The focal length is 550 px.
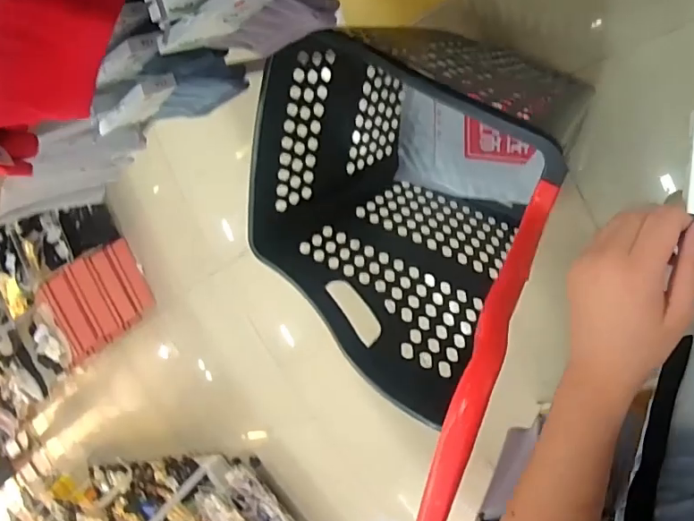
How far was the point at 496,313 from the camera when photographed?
35.9 centimetres

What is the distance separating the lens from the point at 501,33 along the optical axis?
1024mm

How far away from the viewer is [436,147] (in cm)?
111.4

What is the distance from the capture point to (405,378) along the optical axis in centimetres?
71.1

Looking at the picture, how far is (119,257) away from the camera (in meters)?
2.108

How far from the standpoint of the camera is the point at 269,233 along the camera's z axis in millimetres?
890

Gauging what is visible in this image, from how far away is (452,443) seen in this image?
0.331 m

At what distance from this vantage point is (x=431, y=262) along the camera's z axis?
3.009 feet
